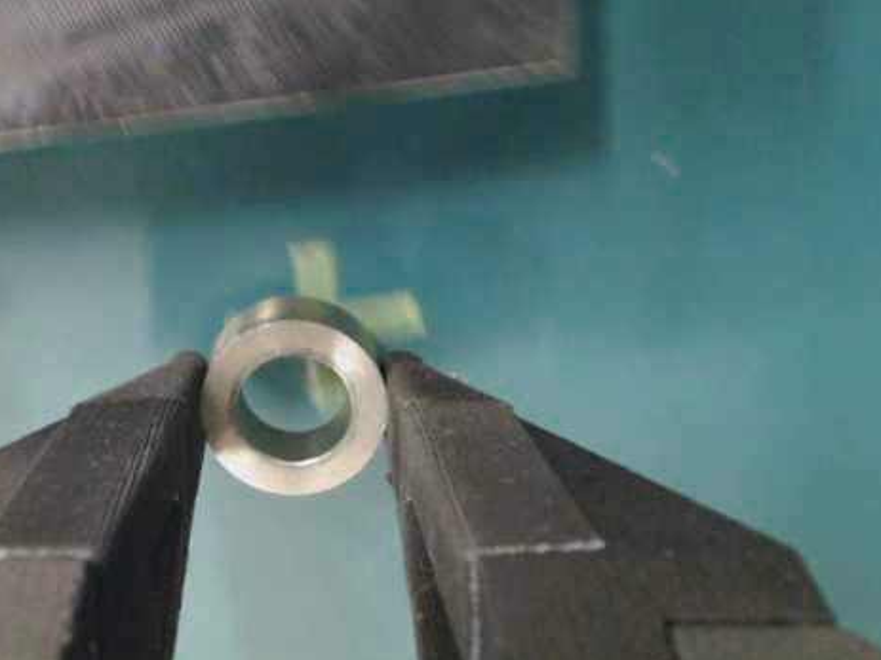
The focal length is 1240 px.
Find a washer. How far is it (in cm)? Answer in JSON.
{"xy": [297, 463], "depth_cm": 15.6}
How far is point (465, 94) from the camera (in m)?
0.161
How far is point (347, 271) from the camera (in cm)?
17.0
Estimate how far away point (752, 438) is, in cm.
18.3
